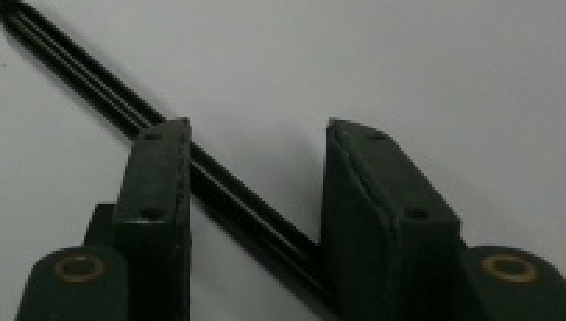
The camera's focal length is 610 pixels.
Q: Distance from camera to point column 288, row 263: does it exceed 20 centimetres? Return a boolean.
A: False
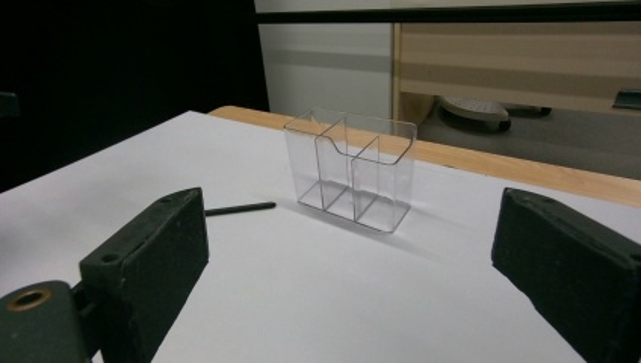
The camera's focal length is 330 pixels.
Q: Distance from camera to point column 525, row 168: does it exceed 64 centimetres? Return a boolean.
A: False
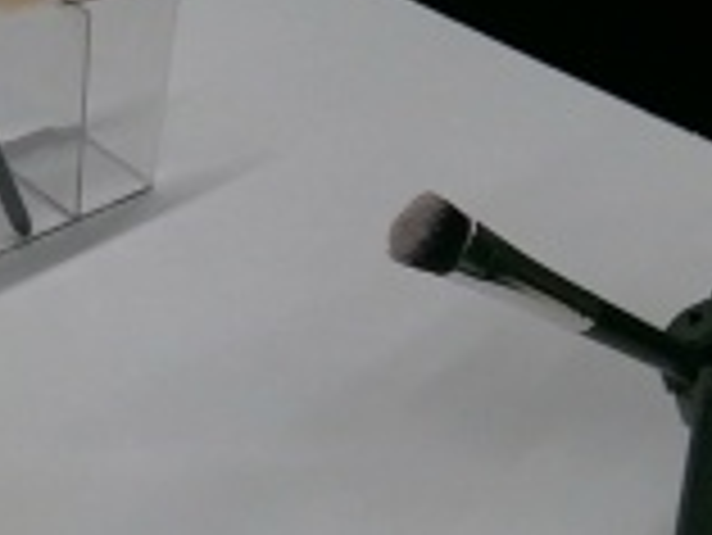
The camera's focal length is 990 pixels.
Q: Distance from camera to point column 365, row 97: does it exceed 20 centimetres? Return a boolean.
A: True
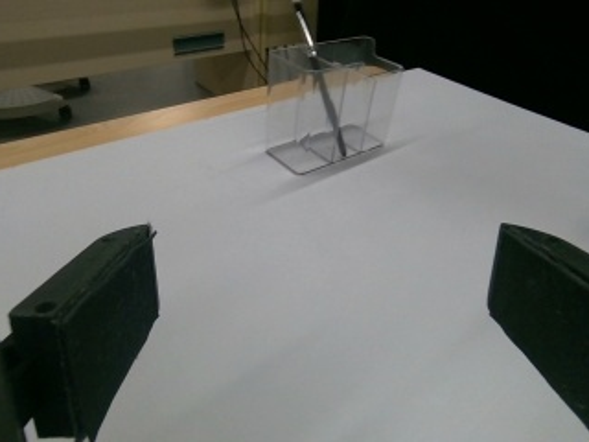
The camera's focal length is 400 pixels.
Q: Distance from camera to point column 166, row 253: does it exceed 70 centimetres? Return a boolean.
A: False
